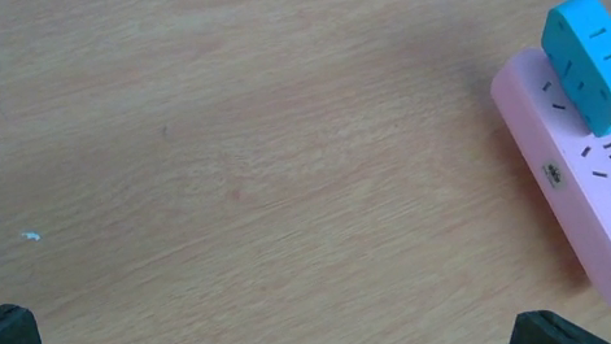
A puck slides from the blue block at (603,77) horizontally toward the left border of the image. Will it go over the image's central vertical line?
Yes
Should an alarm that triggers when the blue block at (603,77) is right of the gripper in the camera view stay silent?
No
